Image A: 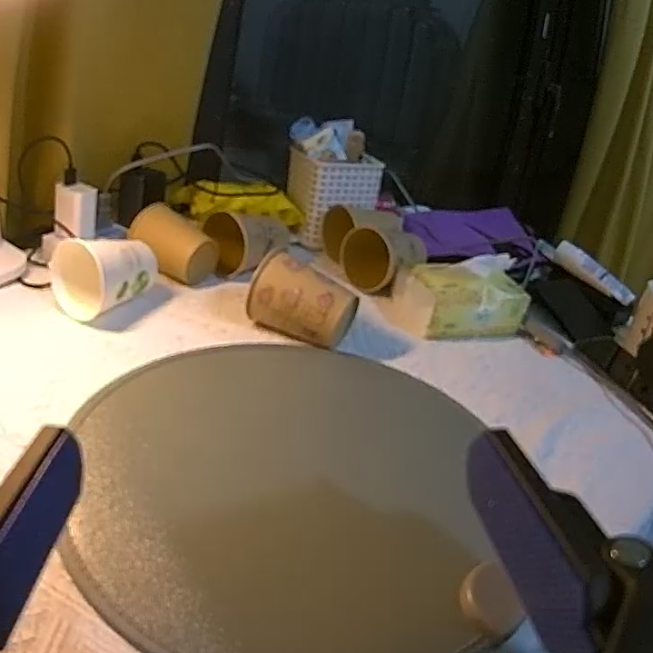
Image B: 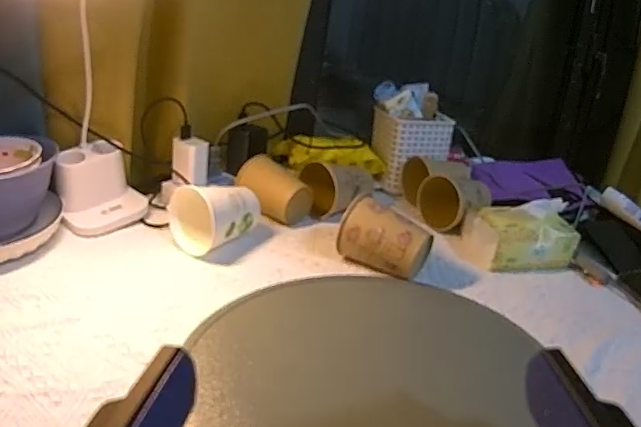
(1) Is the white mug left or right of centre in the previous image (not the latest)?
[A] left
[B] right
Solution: [A] left
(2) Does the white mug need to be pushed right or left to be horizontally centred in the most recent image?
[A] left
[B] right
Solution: [B] right
